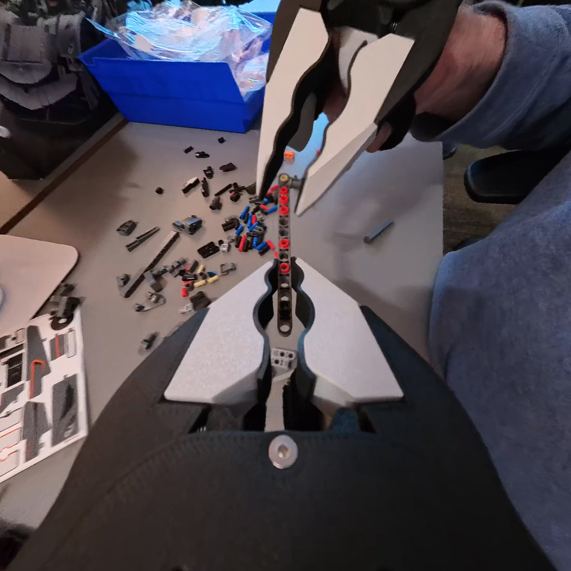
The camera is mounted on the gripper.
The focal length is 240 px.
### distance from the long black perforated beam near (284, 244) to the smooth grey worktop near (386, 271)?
Close to 0.170 m.

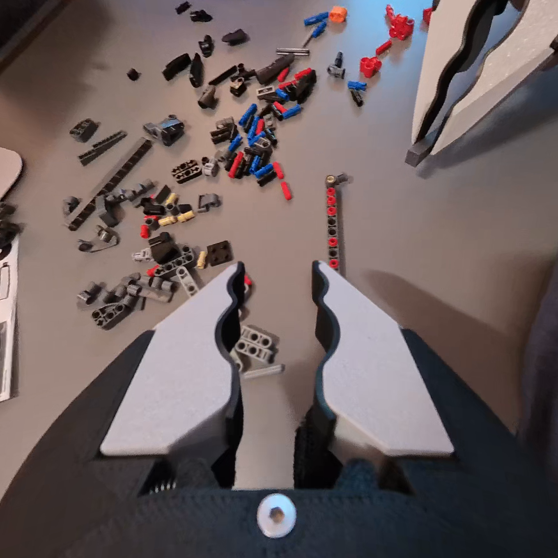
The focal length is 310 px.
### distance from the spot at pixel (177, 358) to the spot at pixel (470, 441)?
Close to 0.070 m.

